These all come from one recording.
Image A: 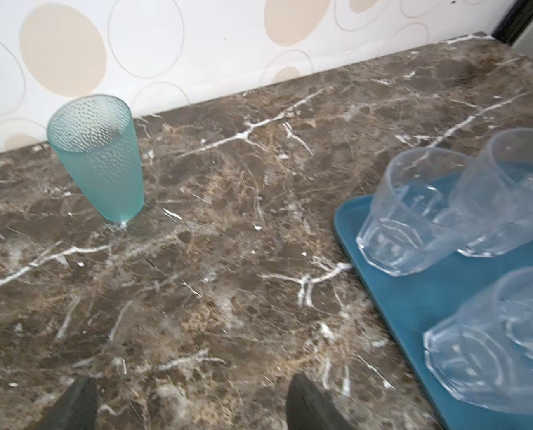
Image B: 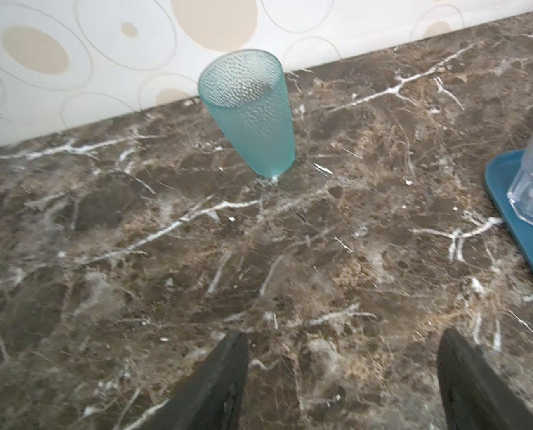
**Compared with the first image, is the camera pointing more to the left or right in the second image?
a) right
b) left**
b) left

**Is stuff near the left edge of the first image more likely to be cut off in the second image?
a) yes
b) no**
b) no

